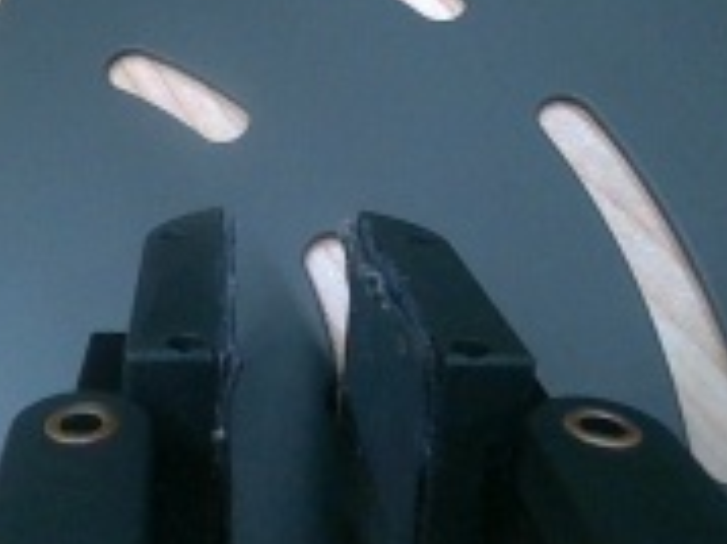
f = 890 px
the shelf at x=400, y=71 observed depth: 14 cm
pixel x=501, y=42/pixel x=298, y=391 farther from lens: pixel x=501, y=42
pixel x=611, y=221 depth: 13 cm
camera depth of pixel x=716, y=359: 12 cm
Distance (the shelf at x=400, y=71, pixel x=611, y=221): 4 cm
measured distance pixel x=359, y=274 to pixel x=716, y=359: 5 cm
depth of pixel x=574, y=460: 7 cm
